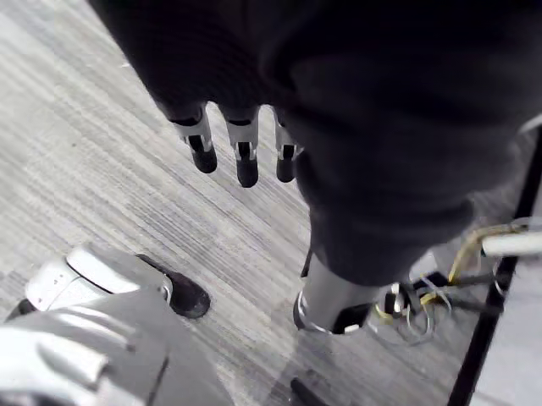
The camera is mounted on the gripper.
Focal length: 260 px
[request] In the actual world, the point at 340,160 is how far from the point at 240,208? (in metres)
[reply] Just about 0.562 m.
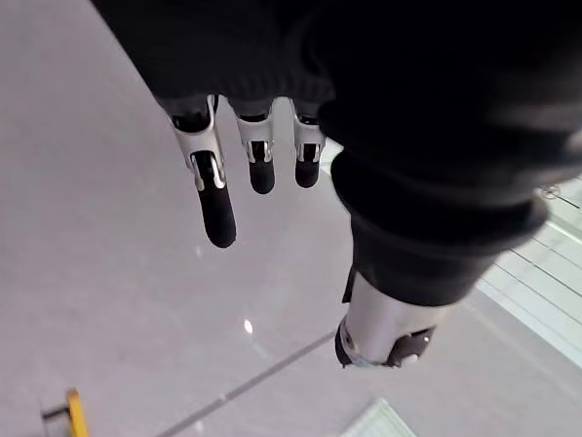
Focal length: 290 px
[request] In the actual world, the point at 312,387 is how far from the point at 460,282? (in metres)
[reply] Just about 0.720 m.
